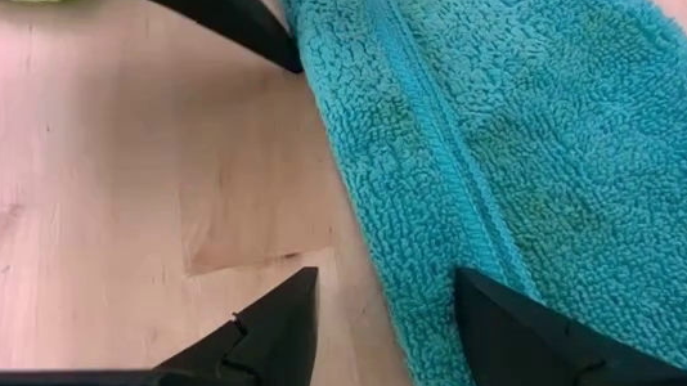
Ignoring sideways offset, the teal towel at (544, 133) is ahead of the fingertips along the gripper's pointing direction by 1in.
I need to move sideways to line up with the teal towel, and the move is 2in to the right.
